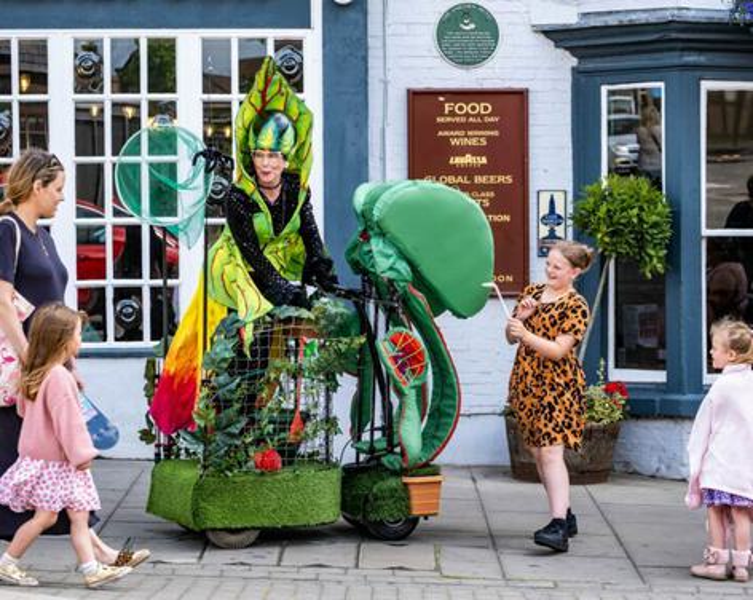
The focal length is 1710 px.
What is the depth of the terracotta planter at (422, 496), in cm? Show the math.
Edge pixels: (422, 476), (422, 517)
Physical span ≈ 20.9 cm
Span in the image = 517 - 476 = 41 px
Depth = focal length × physical span / span in the image = 1710 × 20.9 / 41 = 871.7 cm
